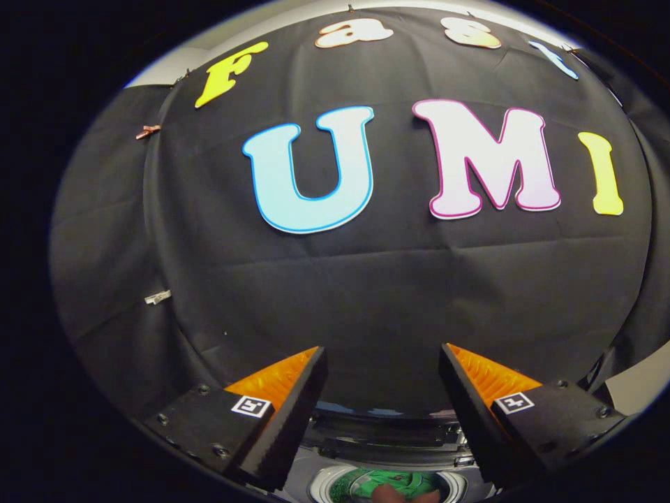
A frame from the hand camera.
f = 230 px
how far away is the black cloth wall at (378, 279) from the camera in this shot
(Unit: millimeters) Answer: Its depth is about 509 mm.
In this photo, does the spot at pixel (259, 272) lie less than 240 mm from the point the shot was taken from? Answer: no
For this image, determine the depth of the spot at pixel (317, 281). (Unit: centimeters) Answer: Looks like 54.9 cm.
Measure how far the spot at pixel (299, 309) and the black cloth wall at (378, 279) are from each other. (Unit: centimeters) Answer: It comes to 23.0 cm.
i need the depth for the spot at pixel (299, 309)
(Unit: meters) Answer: 0.579 m or so.
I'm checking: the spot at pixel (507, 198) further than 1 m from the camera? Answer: no
